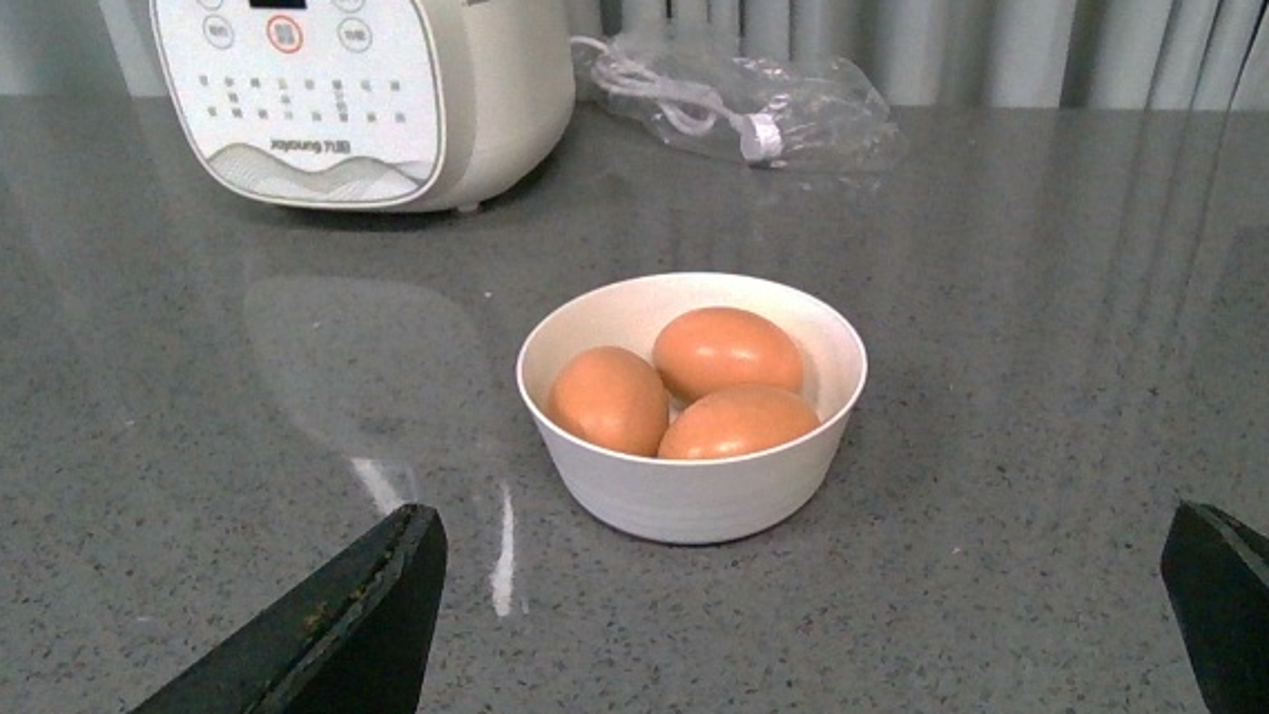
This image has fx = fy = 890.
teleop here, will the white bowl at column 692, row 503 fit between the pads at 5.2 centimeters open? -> No.
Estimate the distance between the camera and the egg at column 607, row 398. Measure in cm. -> Around 29.6 centimeters.
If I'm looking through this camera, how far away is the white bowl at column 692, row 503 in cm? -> Around 27.2 centimeters.
